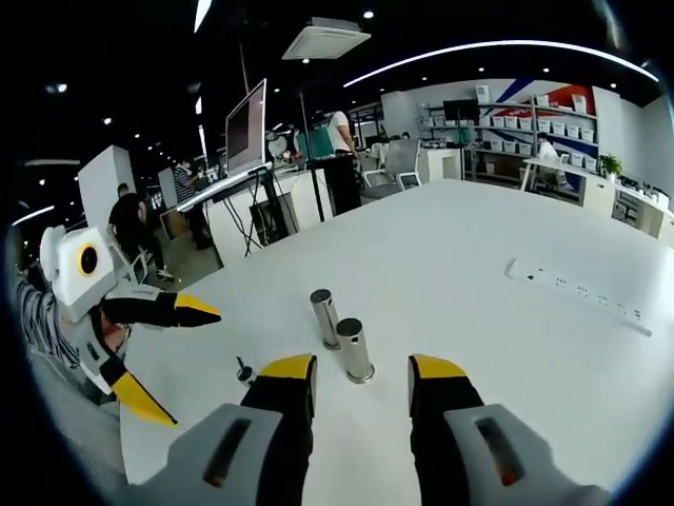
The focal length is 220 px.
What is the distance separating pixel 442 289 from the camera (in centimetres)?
26.8

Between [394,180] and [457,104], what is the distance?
2198 mm

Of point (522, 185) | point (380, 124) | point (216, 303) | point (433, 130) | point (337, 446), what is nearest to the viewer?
point (337, 446)

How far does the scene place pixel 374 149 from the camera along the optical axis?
3.502m

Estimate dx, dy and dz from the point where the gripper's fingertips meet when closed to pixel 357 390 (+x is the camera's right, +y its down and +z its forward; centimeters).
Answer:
(0.2, 5.3, 4.3)

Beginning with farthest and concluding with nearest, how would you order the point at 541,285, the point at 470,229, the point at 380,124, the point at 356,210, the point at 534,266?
the point at 380,124, the point at 356,210, the point at 470,229, the point at 534,266, the point at 541,285

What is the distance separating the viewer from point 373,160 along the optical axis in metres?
3.732

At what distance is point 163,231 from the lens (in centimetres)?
364.4

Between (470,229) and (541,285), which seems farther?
(470,229)

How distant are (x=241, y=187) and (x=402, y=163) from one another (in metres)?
2.041

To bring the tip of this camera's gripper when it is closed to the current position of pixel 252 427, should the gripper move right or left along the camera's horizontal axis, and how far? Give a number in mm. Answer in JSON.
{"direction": "left", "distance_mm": 35}

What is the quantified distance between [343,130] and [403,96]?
14.255 ft

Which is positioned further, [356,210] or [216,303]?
[356,210]

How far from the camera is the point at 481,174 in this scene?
427.8 cm

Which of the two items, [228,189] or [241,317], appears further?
[228,189]

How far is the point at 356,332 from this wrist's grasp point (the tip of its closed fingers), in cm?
2.6

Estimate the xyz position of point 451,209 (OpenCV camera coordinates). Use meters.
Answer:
(0.261, -0.127, 0.529)

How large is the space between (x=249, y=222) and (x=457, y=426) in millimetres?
1960

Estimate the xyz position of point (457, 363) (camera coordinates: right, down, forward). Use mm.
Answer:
(98, 97, 172)

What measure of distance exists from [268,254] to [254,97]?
445mm

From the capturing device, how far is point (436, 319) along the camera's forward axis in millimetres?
226

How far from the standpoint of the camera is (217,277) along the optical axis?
0.397m

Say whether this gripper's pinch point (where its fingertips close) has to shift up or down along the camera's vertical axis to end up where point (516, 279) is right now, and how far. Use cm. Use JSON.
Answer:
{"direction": "up", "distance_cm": 3.1}

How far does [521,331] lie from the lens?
0.581ft

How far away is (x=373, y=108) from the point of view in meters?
5.196

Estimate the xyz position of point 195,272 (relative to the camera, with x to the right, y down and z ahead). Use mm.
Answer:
(-1911, 177, 2256)

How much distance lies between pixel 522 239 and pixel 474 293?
0.214 metres
